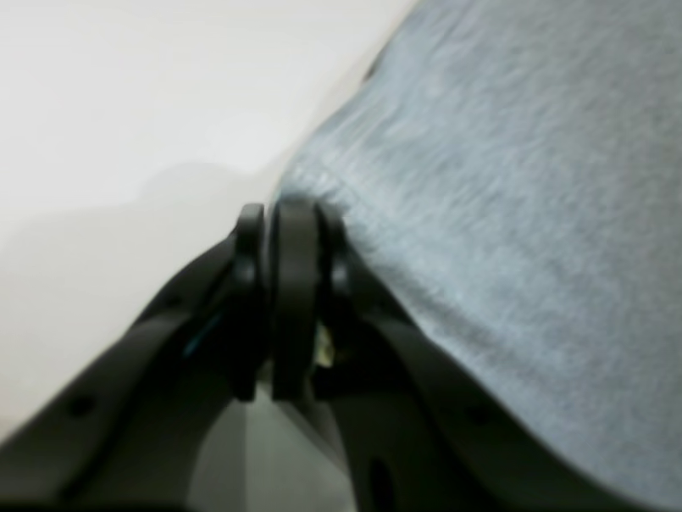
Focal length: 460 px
Determine whether the spot at pixel (x=40, y=443) is positioned at a distance of less than 30 mm from the camera.

No

Quick one: the spot at pixel (x=26, y=44) or the spot at pixel (x=106, y=442), which is farther out from the camera?

The spot at pixel (x=26, y=44)

How far away does the spot at pixel (x=60, y=427) sit from the point where this was shot?

54 mm

Looking at this photo, what's the depth of the spot at pixel (x=123, y=402)?

58 mm

